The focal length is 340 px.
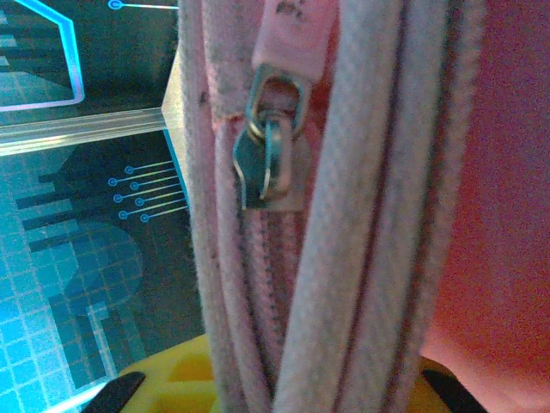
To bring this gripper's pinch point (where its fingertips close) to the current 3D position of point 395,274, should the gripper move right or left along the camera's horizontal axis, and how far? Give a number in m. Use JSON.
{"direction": "right", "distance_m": 0.018}

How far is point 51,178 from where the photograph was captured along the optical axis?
654mm

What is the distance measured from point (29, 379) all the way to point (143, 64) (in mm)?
587

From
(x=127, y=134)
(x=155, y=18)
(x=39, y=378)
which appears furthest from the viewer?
(x=127, y=134)

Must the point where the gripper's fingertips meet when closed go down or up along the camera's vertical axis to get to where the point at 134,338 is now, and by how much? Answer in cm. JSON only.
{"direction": "down", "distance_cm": 22.2}

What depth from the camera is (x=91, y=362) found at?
2.058 ft

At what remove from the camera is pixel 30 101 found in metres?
0.576

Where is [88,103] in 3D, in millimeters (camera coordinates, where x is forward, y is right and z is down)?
(643, -361, -205)

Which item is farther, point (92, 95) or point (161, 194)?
point (161, 194)

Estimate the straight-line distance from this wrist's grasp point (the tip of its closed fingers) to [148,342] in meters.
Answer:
0.678

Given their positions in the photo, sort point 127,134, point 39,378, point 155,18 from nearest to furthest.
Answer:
point 155,18
point 39,378
point 127,134

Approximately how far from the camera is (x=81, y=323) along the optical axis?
63.2cm

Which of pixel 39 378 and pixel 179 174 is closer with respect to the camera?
pixel 39 378

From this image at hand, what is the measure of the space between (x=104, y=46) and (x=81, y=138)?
24.0 cm

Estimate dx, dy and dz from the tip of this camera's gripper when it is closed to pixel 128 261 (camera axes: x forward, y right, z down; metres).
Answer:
(0.595, -0.305, 0.070)

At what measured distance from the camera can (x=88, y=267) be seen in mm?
655

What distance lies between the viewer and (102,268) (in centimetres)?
66.5

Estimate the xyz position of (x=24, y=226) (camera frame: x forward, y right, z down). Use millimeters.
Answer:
(622, -471, 31)

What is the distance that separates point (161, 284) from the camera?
70.6 centimetres

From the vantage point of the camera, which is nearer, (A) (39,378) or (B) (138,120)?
(A) (39,378)

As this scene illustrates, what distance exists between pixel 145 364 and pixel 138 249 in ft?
2.257

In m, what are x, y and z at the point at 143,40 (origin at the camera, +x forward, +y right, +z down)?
(0.522, -0.207, -0.266)

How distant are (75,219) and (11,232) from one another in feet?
0.341

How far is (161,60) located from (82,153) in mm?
266

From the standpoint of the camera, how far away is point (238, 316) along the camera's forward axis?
0.203ft

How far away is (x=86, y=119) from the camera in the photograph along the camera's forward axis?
0.677 meters

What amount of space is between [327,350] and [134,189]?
0.740 meters
